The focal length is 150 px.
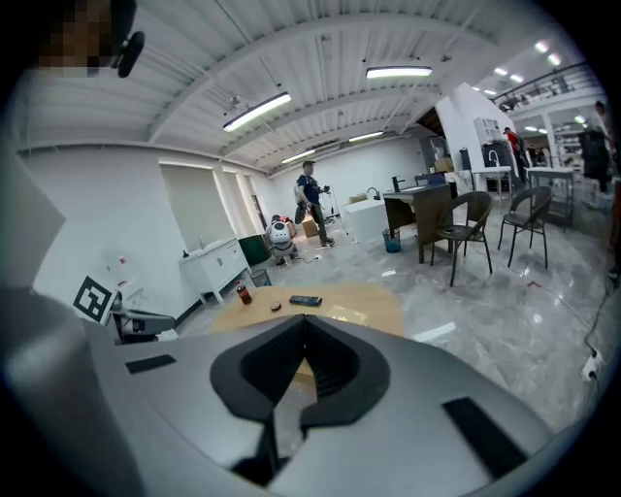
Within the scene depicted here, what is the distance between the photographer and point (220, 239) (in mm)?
2971

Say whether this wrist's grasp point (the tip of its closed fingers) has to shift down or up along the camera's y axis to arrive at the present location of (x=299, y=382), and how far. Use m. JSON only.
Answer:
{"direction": "down", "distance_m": 0.462}

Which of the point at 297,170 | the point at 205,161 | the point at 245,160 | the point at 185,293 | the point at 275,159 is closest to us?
the point at 185,293

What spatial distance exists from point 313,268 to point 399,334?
1.779 m

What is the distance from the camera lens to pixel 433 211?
1.179 meters

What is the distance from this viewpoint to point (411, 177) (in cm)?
463.3

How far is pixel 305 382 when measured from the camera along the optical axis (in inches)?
16.62

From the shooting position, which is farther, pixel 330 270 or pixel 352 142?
pixel 352 142

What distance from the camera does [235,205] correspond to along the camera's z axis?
3.516 meters

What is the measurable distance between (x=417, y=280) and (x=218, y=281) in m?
2.494

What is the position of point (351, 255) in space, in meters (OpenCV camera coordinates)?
(0.646, 0.148, 2.149)

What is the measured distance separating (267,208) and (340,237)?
10.486ft

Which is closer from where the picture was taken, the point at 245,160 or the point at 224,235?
the point at 224,235

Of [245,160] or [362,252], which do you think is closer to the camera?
[362,252]

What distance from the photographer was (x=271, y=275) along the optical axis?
7.839ft

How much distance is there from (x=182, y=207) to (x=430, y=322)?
3.618 meters

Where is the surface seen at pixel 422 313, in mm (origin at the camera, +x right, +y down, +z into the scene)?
(814, 480, 841)

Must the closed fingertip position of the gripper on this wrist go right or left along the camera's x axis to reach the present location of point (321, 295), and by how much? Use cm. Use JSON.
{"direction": "right", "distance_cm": 7.4}

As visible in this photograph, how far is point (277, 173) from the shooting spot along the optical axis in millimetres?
5114

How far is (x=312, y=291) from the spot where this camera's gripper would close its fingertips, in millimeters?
709

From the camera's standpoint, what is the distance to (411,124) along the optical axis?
363.5cm

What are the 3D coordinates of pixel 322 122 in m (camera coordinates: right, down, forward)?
(0.386, -3.399, 3.347)

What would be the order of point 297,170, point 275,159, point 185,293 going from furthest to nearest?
1. point 297,170
2. point 275,159
3. point 185,293

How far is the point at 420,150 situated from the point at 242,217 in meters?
6.835

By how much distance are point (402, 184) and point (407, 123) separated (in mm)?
2213

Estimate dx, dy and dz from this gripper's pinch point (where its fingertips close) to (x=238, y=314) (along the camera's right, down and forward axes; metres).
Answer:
(-0.405, 0.346, 0.662)

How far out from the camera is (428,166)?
4354 mm
